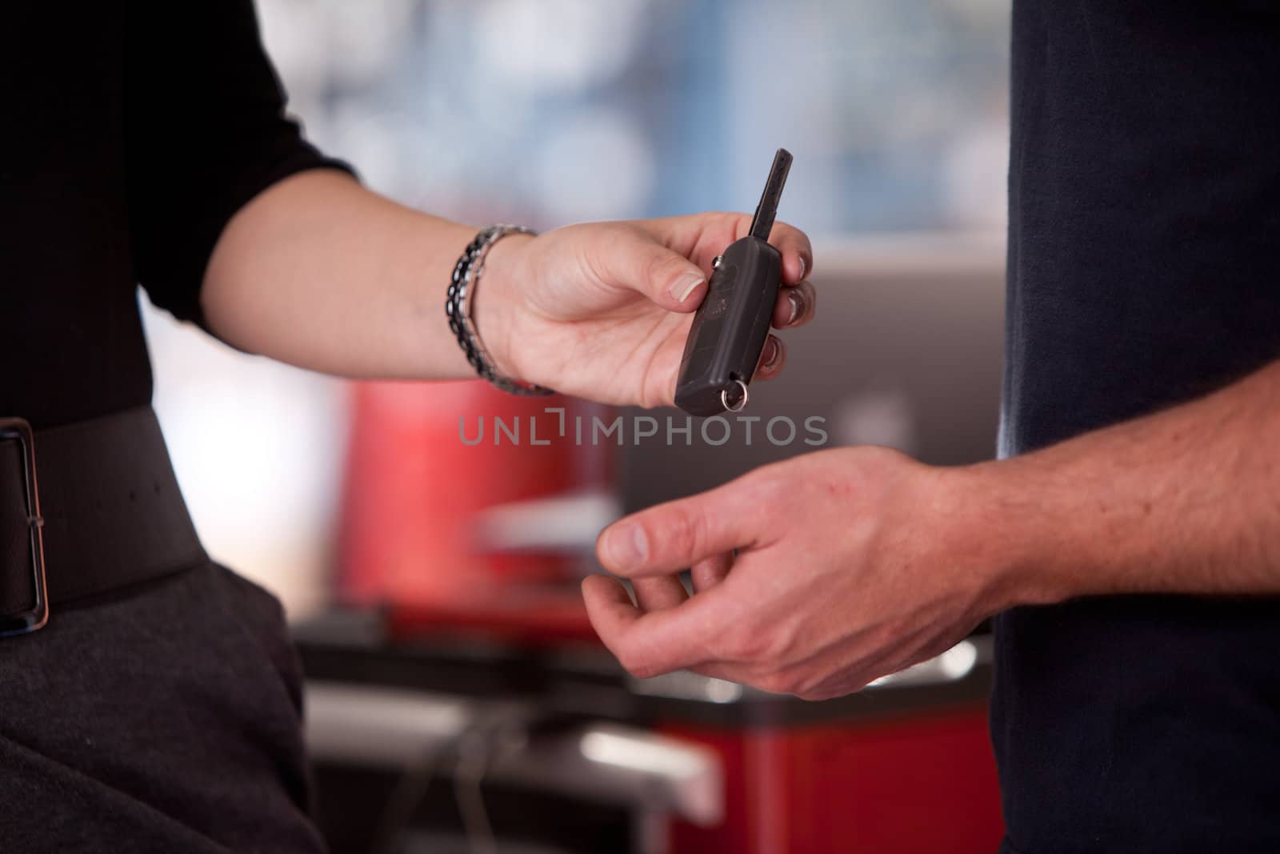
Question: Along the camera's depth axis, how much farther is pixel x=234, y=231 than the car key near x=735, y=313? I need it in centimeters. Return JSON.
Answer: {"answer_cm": 15.9}

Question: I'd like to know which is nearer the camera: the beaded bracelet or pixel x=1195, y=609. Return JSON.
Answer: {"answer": "pixel x=1195, y=609"}

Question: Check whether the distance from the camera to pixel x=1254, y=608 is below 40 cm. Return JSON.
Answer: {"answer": false}

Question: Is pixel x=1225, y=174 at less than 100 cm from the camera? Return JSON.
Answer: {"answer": true}

